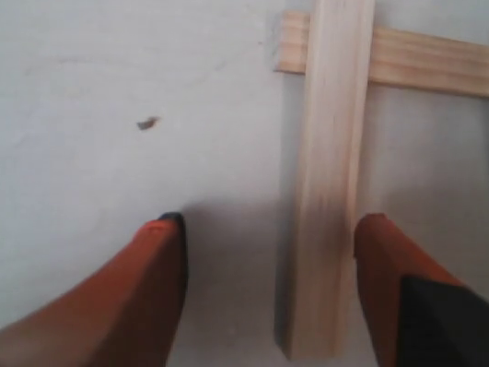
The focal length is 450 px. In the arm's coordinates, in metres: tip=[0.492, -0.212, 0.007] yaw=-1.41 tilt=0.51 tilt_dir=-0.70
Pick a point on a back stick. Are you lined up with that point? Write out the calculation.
Back stick: pixel (426, 61)
Spot straight below the gripper: (247, 226)
Error right in the picture ≈ 0.061 m
Error up in the picture ≈ 0.053 m
Picture right, in the arm's axes = (cos(yaw), sin(yaw)) = (cos(-1.41), sin(-1.41)) = (0.160, -0.987)
Picture up, in the arm's axes = (-sin(yaw), cos(yaw)) = (0.987, 0.160)
Move = error right * picture right + error up * picture up = 0.061 * (0.160, -0.987) + 0.053 * (0.987, 0.160) = (0.062, -0.052) m
Goal = tip + move = (0.492, -0.212) + (0.062, -0.052) = (0.554, -0.264) m
Distance to move = sqrt(0.062^2 + (-0.052)^2) = 0.081 m
Lined up (within 0.02 m)? 0.081 >= 0.02, so no
